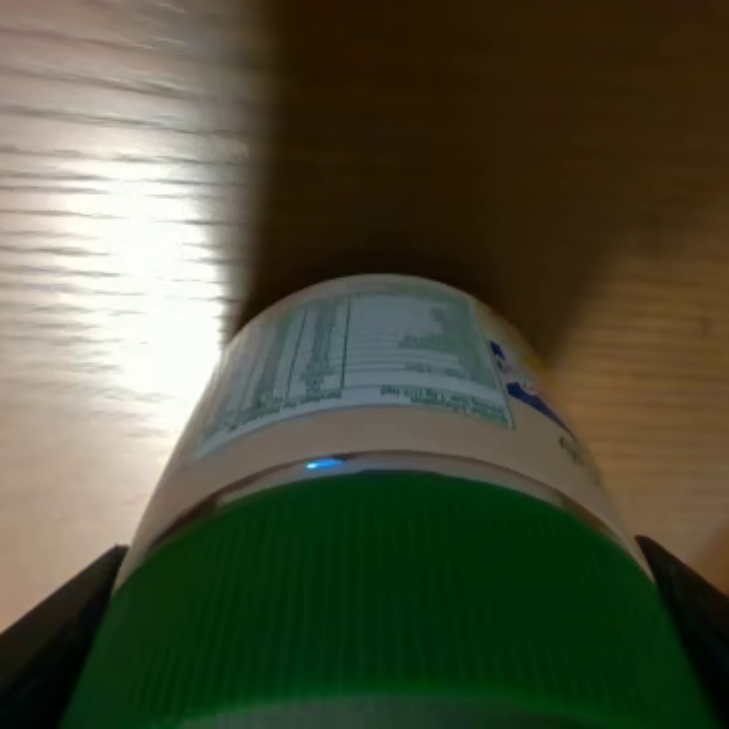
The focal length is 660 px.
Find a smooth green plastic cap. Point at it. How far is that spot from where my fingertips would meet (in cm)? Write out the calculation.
Where the fingertips would meet: at (371, 603), depth ≈ 9.5 cm
Smooth green plastic cap: at (399, 598), depth ≈ 5.0 cm
Forward = object depth - fingertip depth = 5.0 - 9.5 = -4.5 cm
Right of the fingertips ≈ 0.2 cm
Down from the fingertips ≈ -1.7 cm
Straight-line distance = √(forward² + right² + down²) = √((-4.5)² + 0.2² + (-1.7)²) = 4.8 cm
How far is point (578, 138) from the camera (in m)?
0.11
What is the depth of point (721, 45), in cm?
10.3
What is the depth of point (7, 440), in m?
0.14
